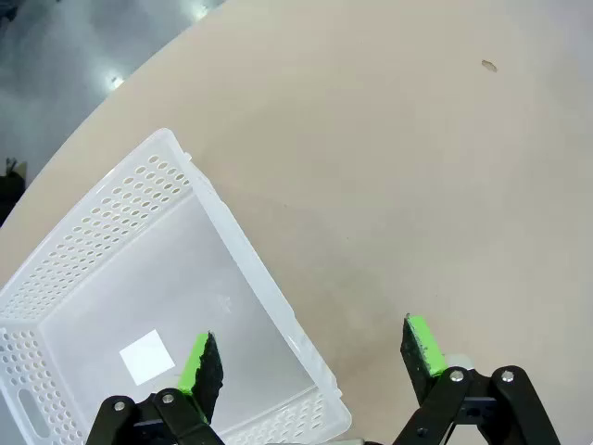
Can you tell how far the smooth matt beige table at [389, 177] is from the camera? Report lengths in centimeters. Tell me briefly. Depth: 24.1 centimeters.
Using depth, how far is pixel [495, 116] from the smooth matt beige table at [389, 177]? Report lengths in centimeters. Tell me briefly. Roughly 11.0 centimeters in a straight line.
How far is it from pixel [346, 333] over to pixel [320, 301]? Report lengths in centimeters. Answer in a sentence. That's roughly 3.0 centimeters.
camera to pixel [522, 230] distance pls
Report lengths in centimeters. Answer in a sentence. The camera is 22.0 centimeters from pixel [522, 230].
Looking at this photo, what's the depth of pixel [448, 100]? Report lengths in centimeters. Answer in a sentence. I'd estimate 24.1 centimeters.
